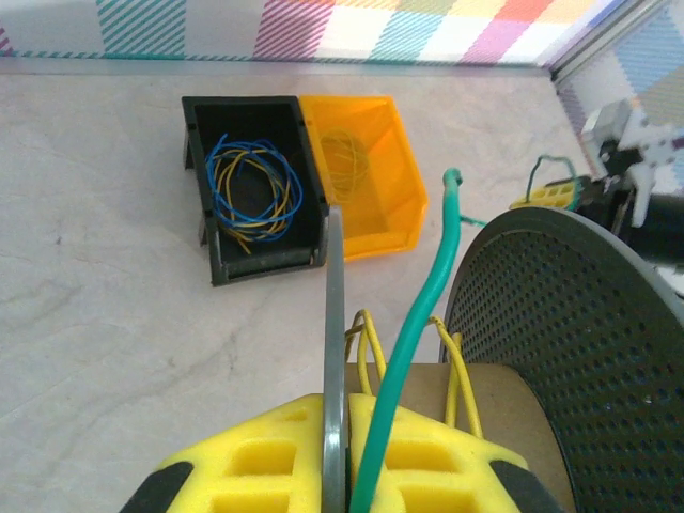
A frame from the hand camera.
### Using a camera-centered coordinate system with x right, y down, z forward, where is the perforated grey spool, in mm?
(60, 12, 115)

